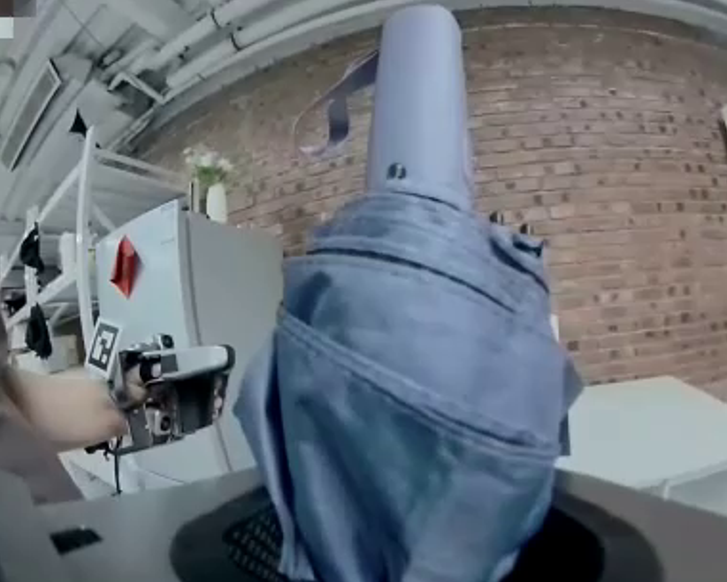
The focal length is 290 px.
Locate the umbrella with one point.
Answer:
[410, 402]

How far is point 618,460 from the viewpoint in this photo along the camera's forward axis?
0.462m

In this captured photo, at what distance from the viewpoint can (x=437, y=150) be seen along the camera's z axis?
99mm

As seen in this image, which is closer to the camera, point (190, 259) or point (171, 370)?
point (171, 370)

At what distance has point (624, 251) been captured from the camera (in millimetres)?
871

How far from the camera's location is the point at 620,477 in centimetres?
40.8

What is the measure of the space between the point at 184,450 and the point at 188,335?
1.239 feet

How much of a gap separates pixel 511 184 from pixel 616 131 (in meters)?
0.556

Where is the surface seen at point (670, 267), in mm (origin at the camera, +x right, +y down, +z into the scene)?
(1241, -135, 793)

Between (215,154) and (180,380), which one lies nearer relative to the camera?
(180,380)

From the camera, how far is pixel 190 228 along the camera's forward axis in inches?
32.25

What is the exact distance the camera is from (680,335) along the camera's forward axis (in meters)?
0.769

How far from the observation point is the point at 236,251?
3.326 feet

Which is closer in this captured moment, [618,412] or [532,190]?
[618,412]

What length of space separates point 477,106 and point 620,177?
671 mm

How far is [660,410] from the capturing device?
1.886 ft

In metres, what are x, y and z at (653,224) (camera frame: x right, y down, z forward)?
(1.158, -0.307, 0.821)

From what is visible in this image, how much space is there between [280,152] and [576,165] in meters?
1.343
